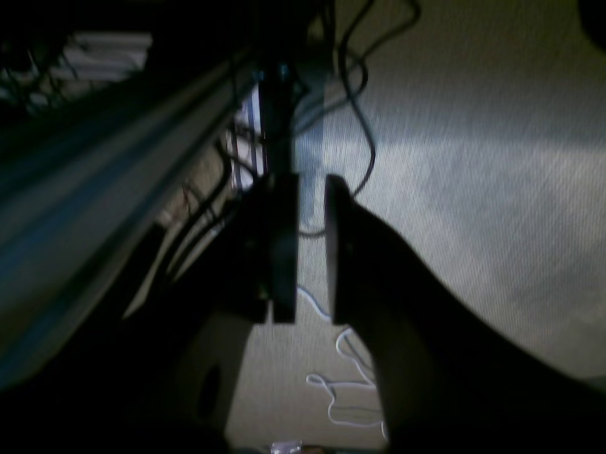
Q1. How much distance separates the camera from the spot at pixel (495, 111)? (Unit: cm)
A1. 56.6 centimetres

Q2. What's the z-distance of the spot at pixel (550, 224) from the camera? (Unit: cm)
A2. 68.0 centimetres

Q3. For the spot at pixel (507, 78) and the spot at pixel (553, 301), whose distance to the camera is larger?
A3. The spot at pixel (553, 301)

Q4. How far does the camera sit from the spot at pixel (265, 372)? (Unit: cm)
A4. 103.5 centimetres

